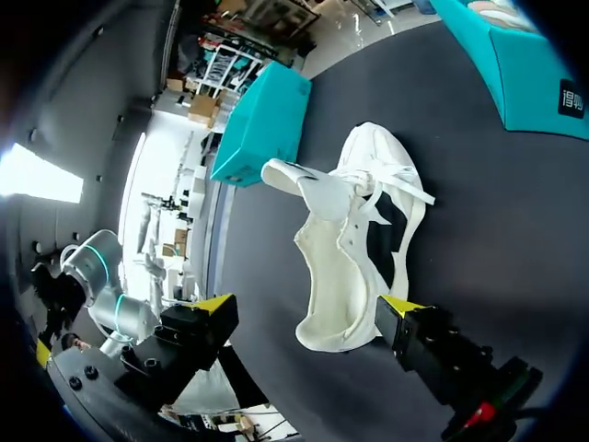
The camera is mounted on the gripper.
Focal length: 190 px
Say the depth of the white shoe seen at x=354, y=250. No need to be exact.
16 centimetres
What's the length of the vector from the white shoe seen at x=354, y=250 to point x=258, y=82? No need to be exact.
59 centimetres
Could you figure out which of point x=439, y=205 and point x=164, y=191 is farther away?
point x=164, y=191
What is the distance between the camera and point x=318, y=71? No need to be exact.
193 centimetres
Quick sanity check: point x=364, y=308 more than 6.7 centimetres out from the camera?
yes
What's the distance to point x=414, y=212 from the camera position? No need to be exact.
19 centimetres
Checking: how far is point x=191, y=98 from my camera right now? No need to be exact.
333 centimetres
How far does point x=258, y=82 lie from the point of view of this shot? No need to be exact.
46 centimetres
